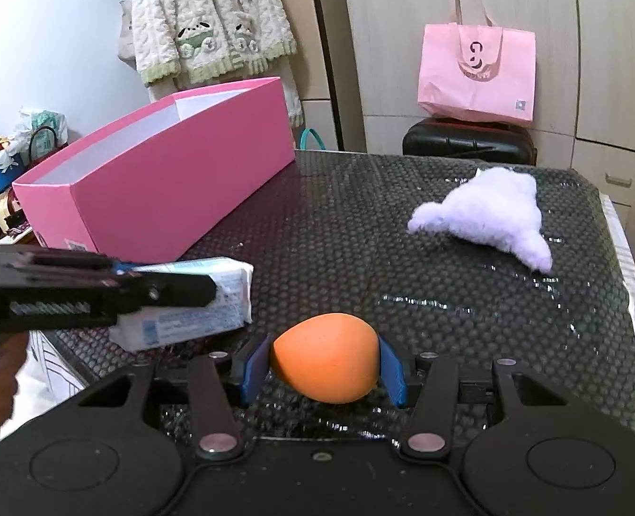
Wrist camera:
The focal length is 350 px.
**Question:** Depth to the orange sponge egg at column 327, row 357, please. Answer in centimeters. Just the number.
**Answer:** 12.0

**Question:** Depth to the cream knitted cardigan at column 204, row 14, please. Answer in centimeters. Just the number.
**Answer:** 85.0

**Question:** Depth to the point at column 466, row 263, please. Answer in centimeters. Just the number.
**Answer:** 23.5

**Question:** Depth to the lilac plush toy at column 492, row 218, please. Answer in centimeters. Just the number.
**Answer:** 22.4

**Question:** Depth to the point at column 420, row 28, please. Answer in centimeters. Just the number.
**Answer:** 83.4

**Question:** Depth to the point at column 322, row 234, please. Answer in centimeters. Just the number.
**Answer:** 29.4

